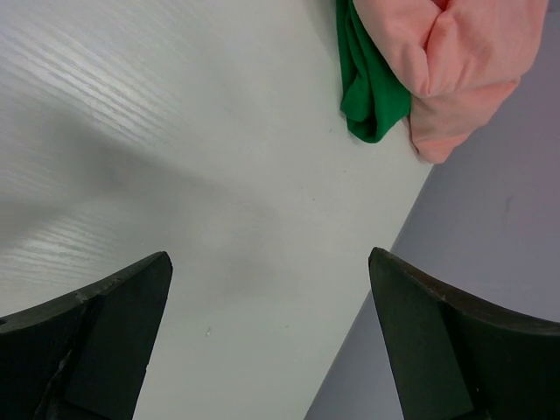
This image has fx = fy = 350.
how far the green fabric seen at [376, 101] from gripper fingers
Use m. A rough figure will do.
Answer: 0.15 m
